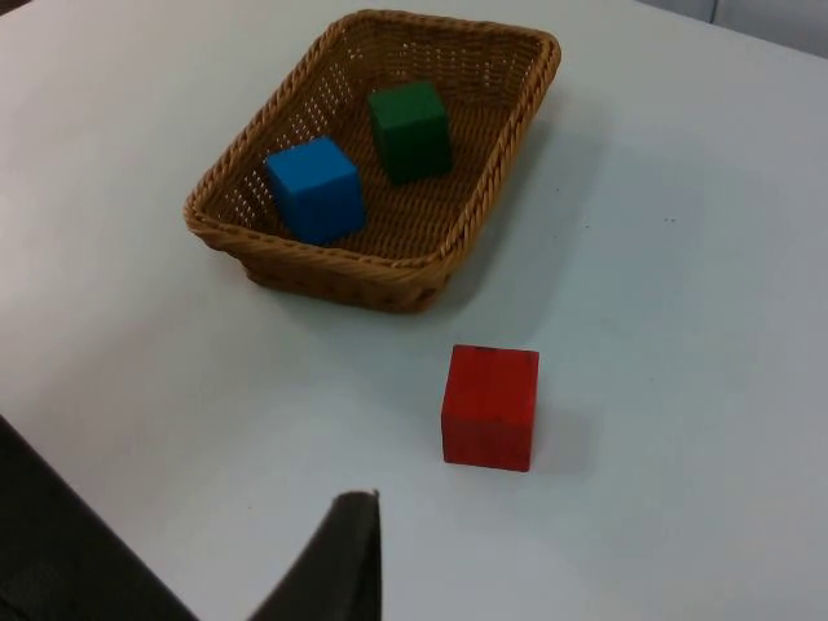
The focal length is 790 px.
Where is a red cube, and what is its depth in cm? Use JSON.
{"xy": [490, 405], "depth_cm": 42.1}
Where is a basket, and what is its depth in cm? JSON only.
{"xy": [338, 265], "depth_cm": 47.6}
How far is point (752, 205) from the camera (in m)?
0.58
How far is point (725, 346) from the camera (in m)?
0.50
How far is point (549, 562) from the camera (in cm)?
41.3
